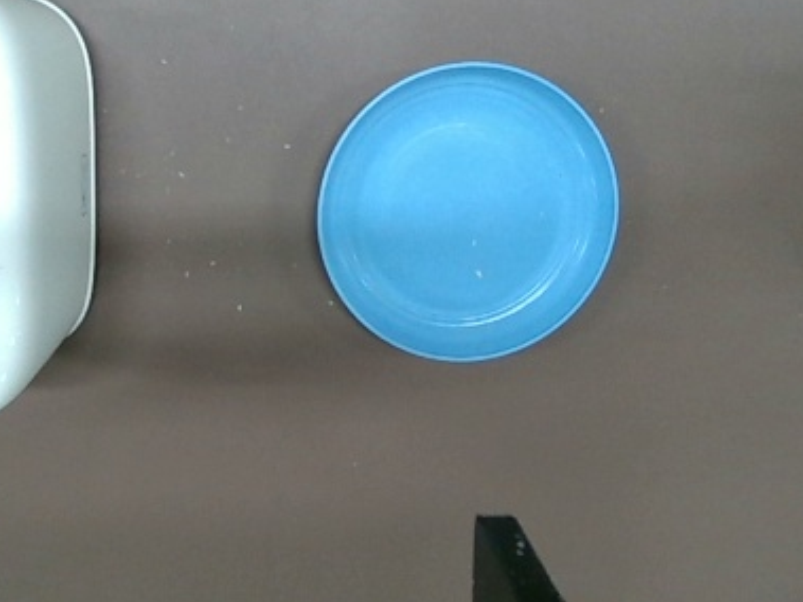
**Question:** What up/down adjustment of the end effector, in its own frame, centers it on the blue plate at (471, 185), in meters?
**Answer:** up by 0.052 meters

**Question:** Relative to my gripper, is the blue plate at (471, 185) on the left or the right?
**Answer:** right

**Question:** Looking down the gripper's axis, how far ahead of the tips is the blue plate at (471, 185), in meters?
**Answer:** about 0.392 meters

